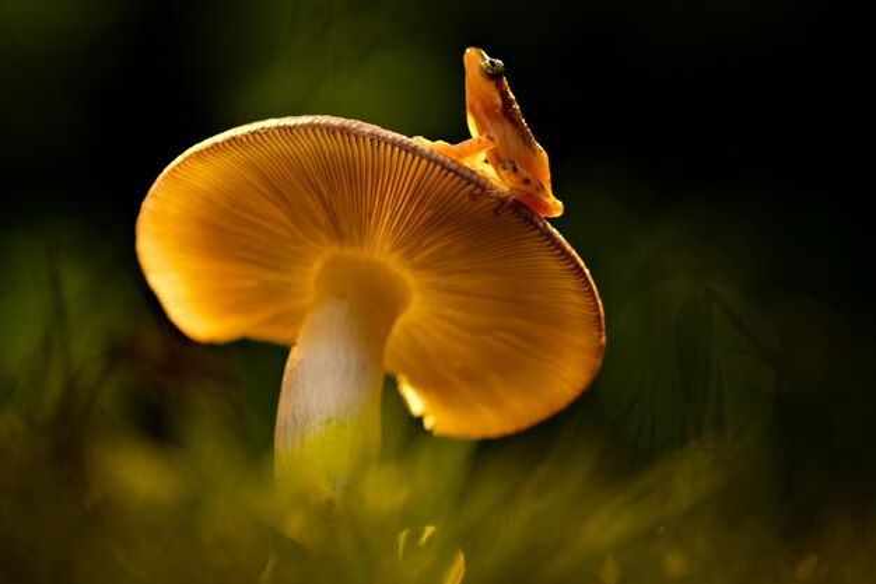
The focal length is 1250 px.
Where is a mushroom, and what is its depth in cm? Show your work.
Pixel: (368, 284)
Opposite edges: (146, 196), (595, 373)
Size in the image = sqrt((595 - 146)^2 + (373 - 196)^2) = 483 px
Real size: about 8.2 cm
Distance from the camera = focal length * real size / size in the image = 1250 * 8.2 / 483 = 21.2 cm
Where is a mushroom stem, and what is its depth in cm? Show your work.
Pixel: (336, 381)
Opposite edges: (308, 496), (364, 263)
Size in the image = sqrt((364 - 308)^2 + (496 - 263)^2) = 240 px
Real size: about 3.9 cm
Distance from the camera = focal length * real size / size in the image = 1250 * 3.9 / 240 = 20.3 cm
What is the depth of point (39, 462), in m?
0.120
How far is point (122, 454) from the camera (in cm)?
12.5
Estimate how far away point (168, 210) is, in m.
0.209
